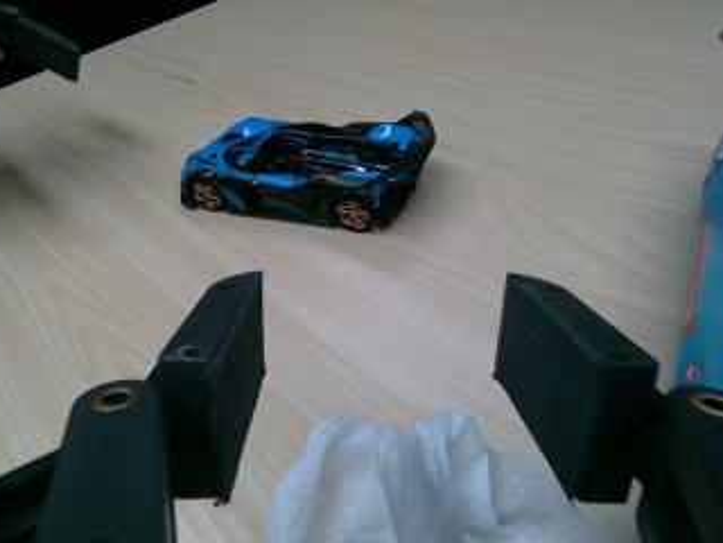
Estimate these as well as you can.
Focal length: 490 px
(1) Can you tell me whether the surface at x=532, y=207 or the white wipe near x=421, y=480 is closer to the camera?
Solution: the white wipe near x=421, y=480
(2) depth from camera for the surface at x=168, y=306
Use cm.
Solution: 22.8 centimetres
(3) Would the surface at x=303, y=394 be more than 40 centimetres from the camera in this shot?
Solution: no
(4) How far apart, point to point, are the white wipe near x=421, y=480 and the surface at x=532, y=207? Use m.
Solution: 0.163 metres
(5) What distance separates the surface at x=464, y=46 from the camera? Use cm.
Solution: 41.1 centimetres
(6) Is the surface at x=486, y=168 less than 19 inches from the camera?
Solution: yes
